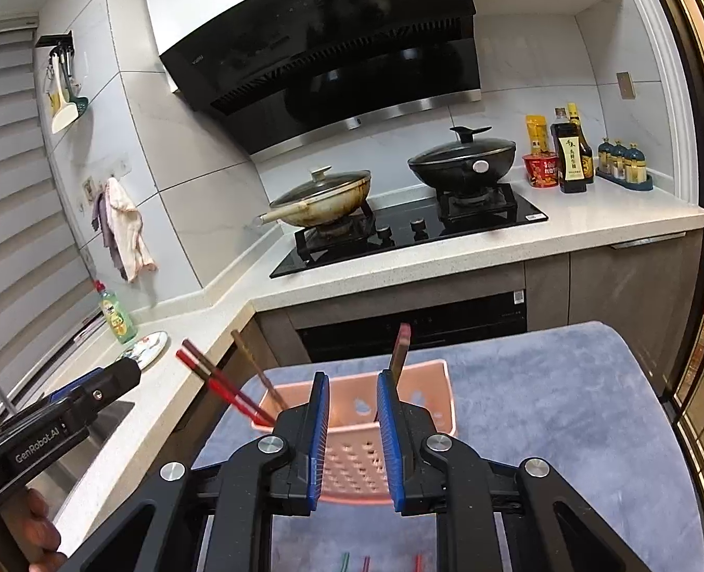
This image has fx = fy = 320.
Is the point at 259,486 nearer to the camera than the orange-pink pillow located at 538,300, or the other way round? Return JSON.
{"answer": null}

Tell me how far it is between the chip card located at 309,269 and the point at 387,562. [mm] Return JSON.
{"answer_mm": null}

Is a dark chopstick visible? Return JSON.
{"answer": true}

